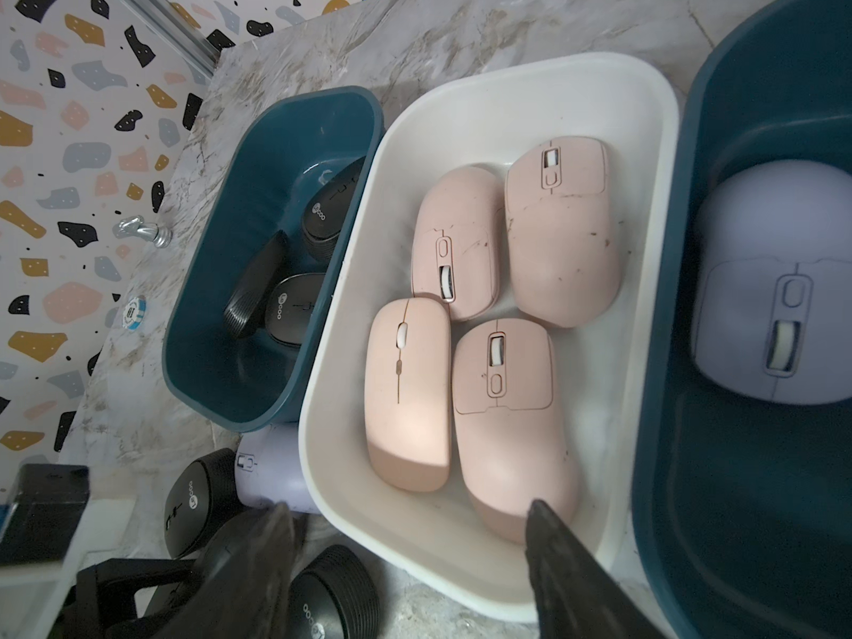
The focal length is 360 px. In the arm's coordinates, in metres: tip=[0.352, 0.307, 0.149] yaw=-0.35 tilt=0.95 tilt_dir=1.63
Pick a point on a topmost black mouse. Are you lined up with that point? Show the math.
Topmost black mouse: pixel (327, 207)
Going straight down, the gripper lands at: (508, 499)
Offset right in the picture ≈ -0.126 m
Offset up in the picture ≈ 0.198 m
Picture right, in the arm's axes = (cos(yaw), sin(yaw)) = (cos(-0.35), sin(-0.35)) = (0.939, -0.343)
Picture up, in the arm's axes = (-sin(yaw), cos(yaw)) = (0.343, 0.939)
Move = offset right × picture right + offset up × picture up = -0.126 × (0.939, -0.343) + 0.198 × (0.343, 0.939) = (-0.050, 0.229) m
Target = tip + move = (0.352, 0.307) + (-0.050, 0.229) = (0.302, 0.536) m
Length of the move = √((-0.050)² + 0.229²) = 0.234 m
Lined up (within 0.02 m)? 0.234 ≥ 0.02, so no
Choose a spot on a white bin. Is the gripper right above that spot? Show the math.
White bin: pixel (604, 96)
Going straight down, the gripper lands at: (508, 499)
Offset right in the picture ≈ 0.074 m
Offset up in the picture ≈ 0.181 m
Picture right, in the arm's axes = (cos(yaw), sin(yaw)) = (cos(-0.35), sin(-0.35)) = (0.939, -0.343)
Picture up, in the arm's axes = (-sin(yaw), cos(yaw)) = (0.343, 0.939)
Move = offset right × picture right + offset up × picture up = 0.074 × (0.939, -0.343) + 0.181 × (0.343, 0.939) = (0.132, 0.145) m
Target = tip + move = (0.352, 0.307) + (0.132, 0.145) = (0.484, 0.452) m
Length of the move = √(0.132² + 0.145²) = 0.196 m
Lined up (within 0.02 m)? 0.196 ≥ 0.02, so no
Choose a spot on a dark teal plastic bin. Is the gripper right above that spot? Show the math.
Dark teal plastic bin: pixel (781, 500)
Going straight down, the gripper lands at: (508, 499)
Offset right in the picture ≈ 0.107 m
Offset up in the picture ≈ 0.002 m
Picture right, in the arm's axes = (cos(yaw), sin(yaw)) = (cos(-0.35), sin(-0.35)) = (0.939, -0.343)
Picture up, in the arm's axes = (-sin(yaw), cos(yaw)) = (0.343, 0.939)
Move = offset right × picture right + offset up × picture up = 0.107 × (0.939, -0.343) + 0.002 × (0.343, 0.939) = (0.101, -0.035) m
Target = tip + move = (0.352, 0.307) + (0.101, -0.035) = (0.453, 0.272) m
Length of the move = √(0.101² + (-0.035)²) = 0.107 m
Lined up (within 0.02 m)? 0.107 ≥ 0.02, so no
